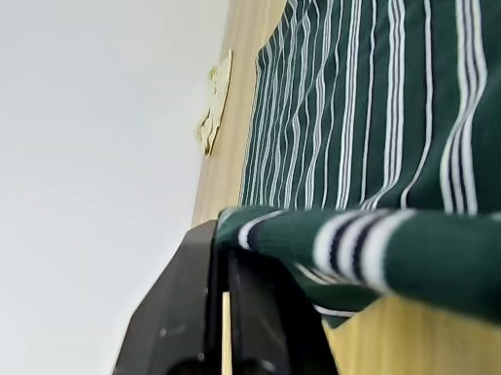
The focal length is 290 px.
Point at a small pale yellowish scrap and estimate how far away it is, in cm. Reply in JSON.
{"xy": [206, 141], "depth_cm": 63.4}
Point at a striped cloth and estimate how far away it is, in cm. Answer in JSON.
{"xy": [383, 177], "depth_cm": 14.0}
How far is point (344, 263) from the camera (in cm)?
6.4
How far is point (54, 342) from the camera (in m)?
0.563
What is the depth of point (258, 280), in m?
0.065
